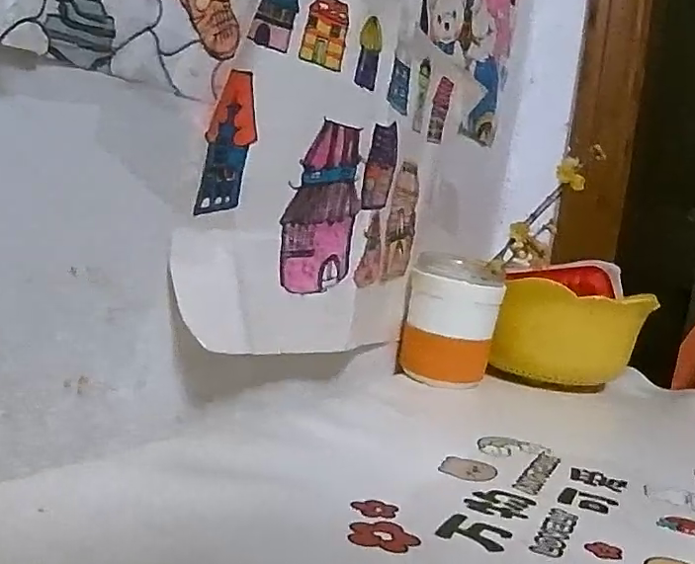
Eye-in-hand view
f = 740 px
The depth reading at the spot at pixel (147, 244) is 35.0 cm.
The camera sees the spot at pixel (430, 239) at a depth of 69.0 cm.
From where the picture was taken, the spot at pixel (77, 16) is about 28.2 cm away.
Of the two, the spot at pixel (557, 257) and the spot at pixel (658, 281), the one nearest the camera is the spot at pixel (557, 257).
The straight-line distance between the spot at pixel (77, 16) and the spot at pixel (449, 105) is 43.6 cm.
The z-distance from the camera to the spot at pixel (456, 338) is 61.8 cm.
